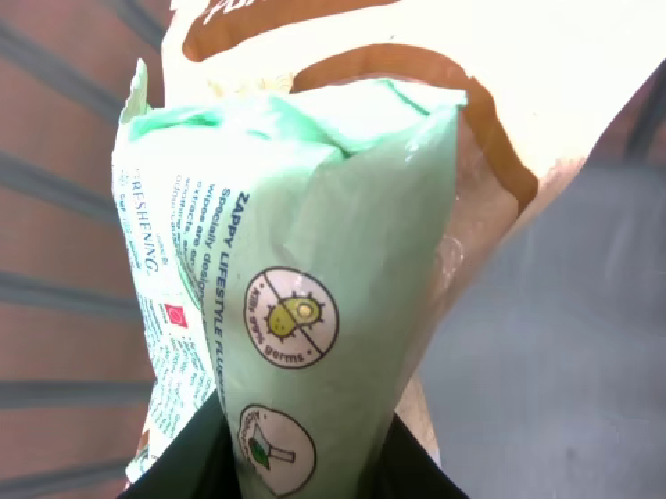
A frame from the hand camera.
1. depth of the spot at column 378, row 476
~6.7cm
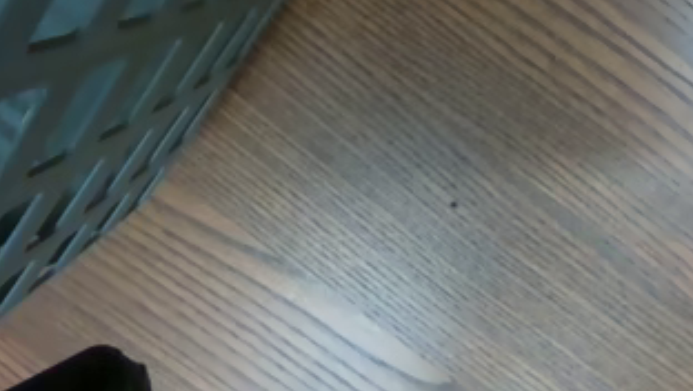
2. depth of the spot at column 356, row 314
~31.4cm
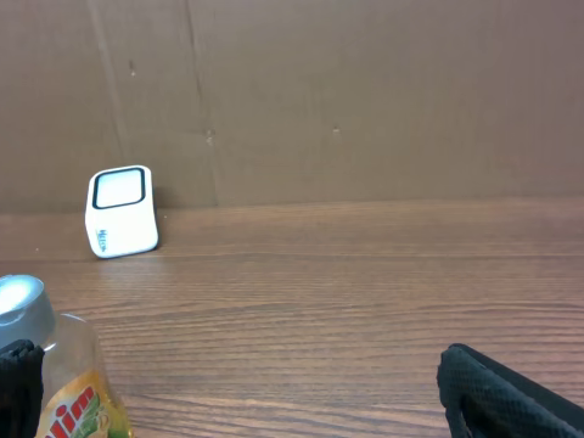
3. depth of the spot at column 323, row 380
~32.1cm
